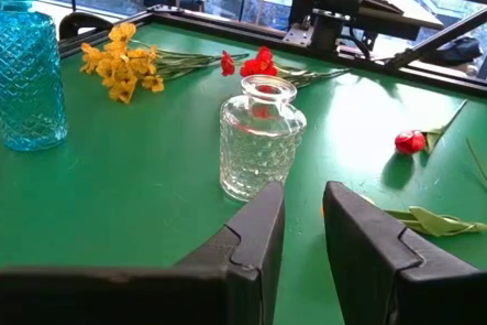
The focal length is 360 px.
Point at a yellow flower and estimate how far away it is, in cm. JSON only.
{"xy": [152, 83], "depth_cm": 49.1}
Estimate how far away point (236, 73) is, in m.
0.600
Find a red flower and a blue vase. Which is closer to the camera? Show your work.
Red flower: pixel (411, 142), depth ≈ 43.7 cm
Blue vase: pixel (15, 29), depth ≈ 27.9 cm
Depths: 27.9 < 43.7
Closer: blue vase
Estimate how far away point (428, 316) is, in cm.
4.8
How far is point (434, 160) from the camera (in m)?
0.454
